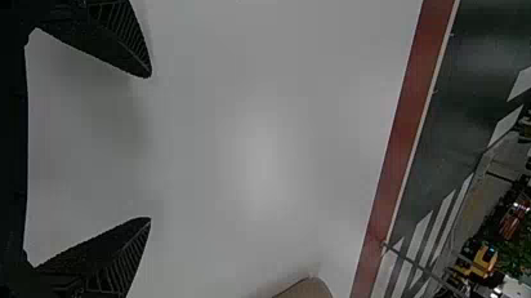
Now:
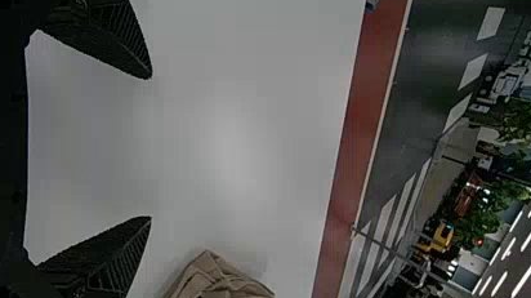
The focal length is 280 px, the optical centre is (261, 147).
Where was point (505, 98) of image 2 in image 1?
out of view
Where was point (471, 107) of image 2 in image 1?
[521, 120]
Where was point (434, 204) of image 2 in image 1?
[475, 224]
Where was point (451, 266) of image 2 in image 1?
[494, 294]
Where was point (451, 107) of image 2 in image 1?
[499, 120]
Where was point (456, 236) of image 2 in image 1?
[501, 261]
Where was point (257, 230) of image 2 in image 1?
[289, 243]
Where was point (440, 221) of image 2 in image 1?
[481, 243]
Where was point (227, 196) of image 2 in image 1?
[259, 205]
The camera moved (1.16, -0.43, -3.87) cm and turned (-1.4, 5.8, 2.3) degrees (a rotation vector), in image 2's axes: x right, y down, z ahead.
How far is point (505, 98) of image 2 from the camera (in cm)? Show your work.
Match in image 1: out of view, so can't triangulate
Depth by eye ≈ 767.5 cm
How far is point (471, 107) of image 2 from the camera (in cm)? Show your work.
Match in image 1: (521, 120)
Lens distortion: small
Corrected for the turn = (521, 120) rotated by (1.4, -5.8, -2.3) degrees = (472, 106)
Disparity in x = 472 - 471 = 1 px, too small to triangulate
Depth by eye ≈ 744.4 cm
